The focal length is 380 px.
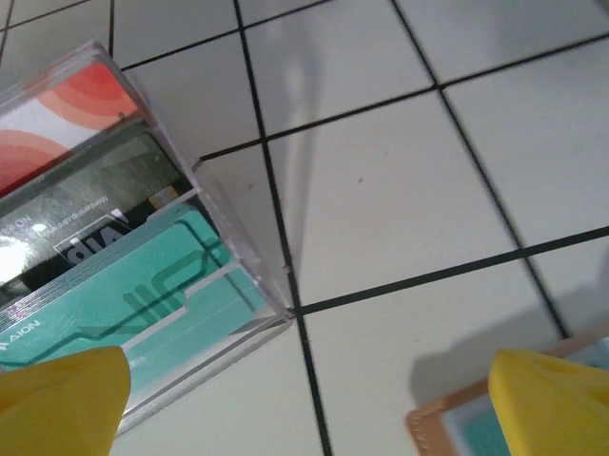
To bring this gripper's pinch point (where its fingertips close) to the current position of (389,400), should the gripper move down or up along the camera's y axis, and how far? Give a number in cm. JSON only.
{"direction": "down", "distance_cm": 3.3}

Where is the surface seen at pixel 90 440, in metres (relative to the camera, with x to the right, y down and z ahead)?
(-0.045, 0.045, 0.080)

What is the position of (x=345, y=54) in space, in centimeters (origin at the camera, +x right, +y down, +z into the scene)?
(2.6, -10.7, 22.7)

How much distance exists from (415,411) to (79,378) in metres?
0.117

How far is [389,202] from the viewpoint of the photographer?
0.181 meters

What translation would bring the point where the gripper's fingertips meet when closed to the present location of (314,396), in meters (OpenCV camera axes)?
(0.003, 0.034, 0.059)

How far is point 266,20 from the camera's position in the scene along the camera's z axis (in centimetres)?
25.5

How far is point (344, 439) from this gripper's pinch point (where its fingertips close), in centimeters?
7.1

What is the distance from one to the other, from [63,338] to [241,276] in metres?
0.072

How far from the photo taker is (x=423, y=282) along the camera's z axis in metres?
0.163

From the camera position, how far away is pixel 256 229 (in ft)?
0.623

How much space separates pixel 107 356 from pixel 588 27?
0.873 feet

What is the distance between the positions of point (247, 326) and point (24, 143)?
113 mm

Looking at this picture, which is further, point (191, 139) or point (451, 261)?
point (191, 139)

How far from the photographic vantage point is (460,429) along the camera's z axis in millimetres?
137

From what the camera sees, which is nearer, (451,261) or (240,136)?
(451,261)

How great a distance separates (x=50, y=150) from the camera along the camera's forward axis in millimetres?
147

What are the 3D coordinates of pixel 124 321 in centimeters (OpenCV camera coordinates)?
(-7.0, 3.6, 14.7)

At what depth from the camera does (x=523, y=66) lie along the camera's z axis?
19.7 centimetres

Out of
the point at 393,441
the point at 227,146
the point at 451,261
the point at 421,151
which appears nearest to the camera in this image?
the point at 393,441

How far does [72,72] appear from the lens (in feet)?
0.456

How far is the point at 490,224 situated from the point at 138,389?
0.170 meters

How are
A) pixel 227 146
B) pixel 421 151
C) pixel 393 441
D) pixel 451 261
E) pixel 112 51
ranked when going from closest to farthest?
pixel 393 441 → pixel 451 261 → pixel 421 151 → pixel 227 146 → pixel 112 51

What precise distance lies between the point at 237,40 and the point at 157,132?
139 mm

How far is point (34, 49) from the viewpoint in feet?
0.979

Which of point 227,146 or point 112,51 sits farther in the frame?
point 112,51

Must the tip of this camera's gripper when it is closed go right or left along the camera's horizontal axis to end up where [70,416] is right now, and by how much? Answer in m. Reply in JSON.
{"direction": "left", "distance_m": 0.047}
